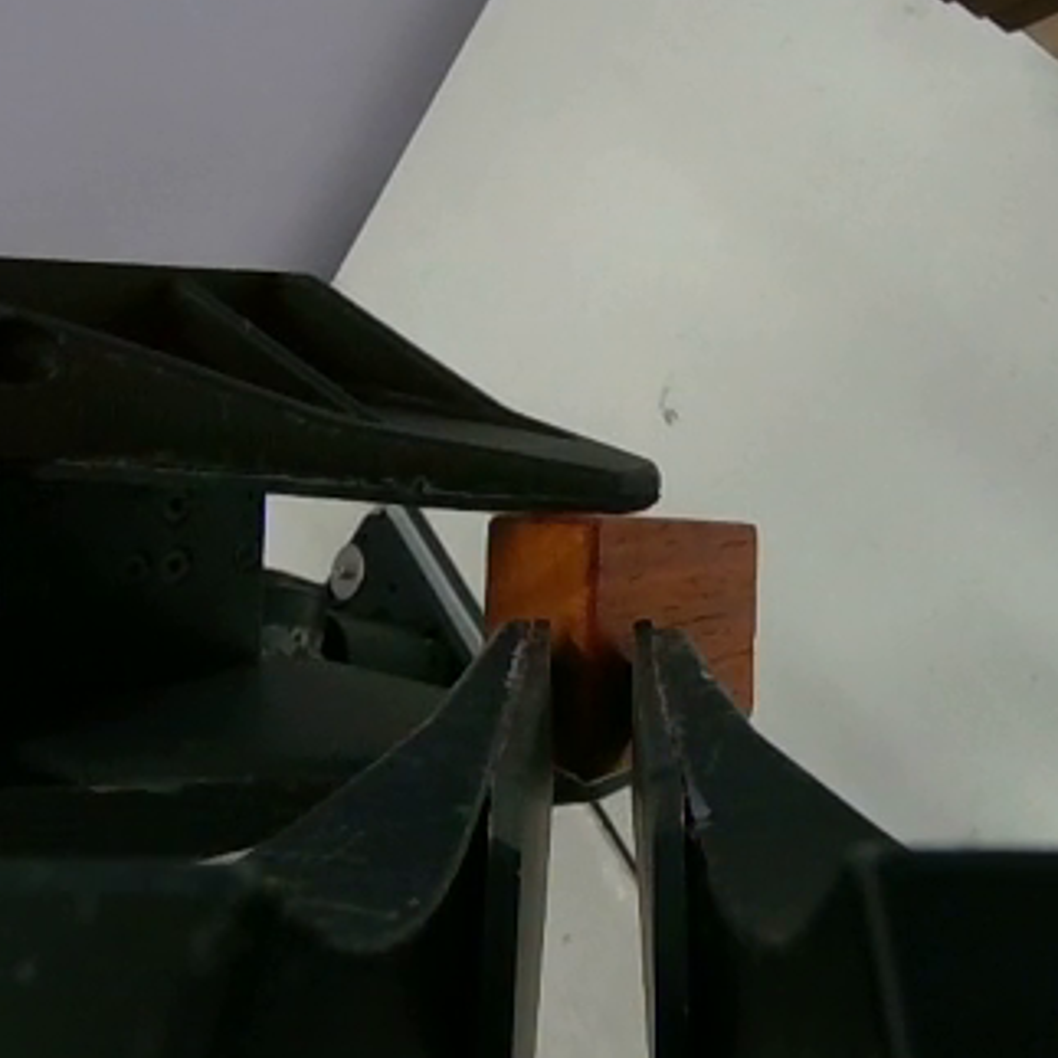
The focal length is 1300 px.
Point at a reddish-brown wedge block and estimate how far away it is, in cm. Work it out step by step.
Location: (597, 578)
Opposite edges: (620, 519), (620, 768)
Size in pixels = 768 - 519 = 249 px
True size ≈ 2.8 cm
Depth = focal length × true size / size in pixels = 1300 × 2.8 / 249 = 14.6 cm
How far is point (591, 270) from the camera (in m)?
0.604
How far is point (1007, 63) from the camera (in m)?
0.460
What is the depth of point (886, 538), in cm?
46.1
